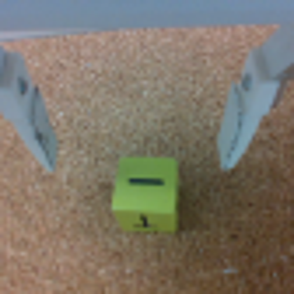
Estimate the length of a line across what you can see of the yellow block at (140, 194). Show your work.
Physical size ≈ 3.5 cm
Endpoints: (113, 194), (176, 194)
Size in pixels = 176 - 113 = 63 px
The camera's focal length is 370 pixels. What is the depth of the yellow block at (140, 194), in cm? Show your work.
Distance = focal length * physical size / size in pixels = 370 * 3.5 / 63 = 20.6 cm
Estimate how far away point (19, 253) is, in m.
0.226
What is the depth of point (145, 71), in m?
0.292
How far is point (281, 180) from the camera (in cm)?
23.5
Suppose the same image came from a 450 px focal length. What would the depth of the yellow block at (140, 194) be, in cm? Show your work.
Distance = focal length * physical size / size in pixels = 450 * 3.5 / 63 = 25.0 cm
